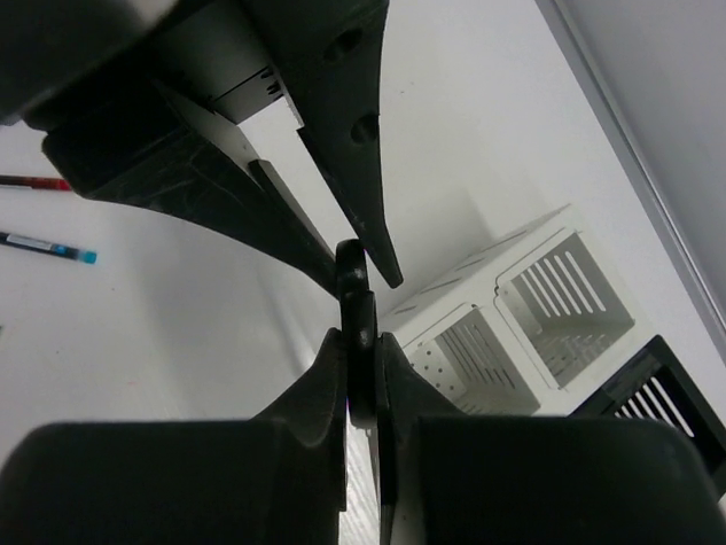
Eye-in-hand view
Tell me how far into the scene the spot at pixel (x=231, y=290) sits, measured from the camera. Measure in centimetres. 36.9 centimetres
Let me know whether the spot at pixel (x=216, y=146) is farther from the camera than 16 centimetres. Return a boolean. False
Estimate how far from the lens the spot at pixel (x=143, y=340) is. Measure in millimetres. 348 millimetres
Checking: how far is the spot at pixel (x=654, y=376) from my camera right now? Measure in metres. 0.308 metres
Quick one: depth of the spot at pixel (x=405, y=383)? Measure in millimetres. 98 millimetres
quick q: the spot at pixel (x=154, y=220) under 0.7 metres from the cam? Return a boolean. True
